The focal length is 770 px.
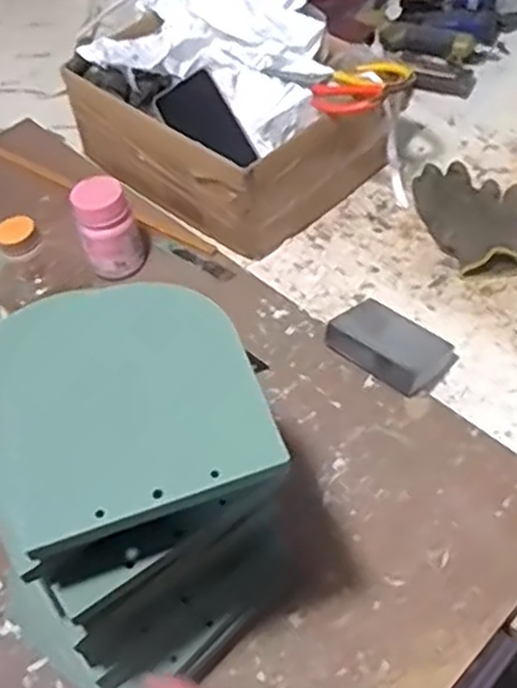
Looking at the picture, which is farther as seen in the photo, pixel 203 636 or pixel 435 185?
pixel 435 185

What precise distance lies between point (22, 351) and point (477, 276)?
0.486m

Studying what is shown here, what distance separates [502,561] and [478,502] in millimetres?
53

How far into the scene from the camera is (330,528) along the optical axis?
0.616 meters

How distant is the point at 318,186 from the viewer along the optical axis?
2.776ft

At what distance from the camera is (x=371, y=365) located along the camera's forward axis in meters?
0.698

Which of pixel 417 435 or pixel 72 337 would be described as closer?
pixel 72 337

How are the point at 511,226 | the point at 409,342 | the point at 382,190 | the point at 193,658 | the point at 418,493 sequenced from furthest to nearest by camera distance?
the point at 382,190, the point at 511,226, the point at 409,342, the point at 418,493, the point at 193,658

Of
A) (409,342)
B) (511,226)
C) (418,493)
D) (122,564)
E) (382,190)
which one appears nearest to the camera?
(122,564)

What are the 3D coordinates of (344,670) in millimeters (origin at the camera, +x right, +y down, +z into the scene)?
(60, 227, 546)

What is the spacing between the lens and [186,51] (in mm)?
889

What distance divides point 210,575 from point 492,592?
0.206 metres

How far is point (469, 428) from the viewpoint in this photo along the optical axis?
65.8cm

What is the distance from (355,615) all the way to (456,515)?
0.113 metres

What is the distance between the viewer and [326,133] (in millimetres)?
794

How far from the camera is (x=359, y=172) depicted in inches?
34.95

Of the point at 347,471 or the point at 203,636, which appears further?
the point at 347,471

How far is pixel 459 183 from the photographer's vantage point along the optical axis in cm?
87.5

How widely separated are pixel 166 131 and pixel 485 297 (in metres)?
0.386

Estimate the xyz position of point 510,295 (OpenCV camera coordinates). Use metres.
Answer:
(0.256, -0.049, 0.773)

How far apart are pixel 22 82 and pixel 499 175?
72.8 centimetres

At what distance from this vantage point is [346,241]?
2.809ft

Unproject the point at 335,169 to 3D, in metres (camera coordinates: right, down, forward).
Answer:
(0.086, -0.195, 0.851)
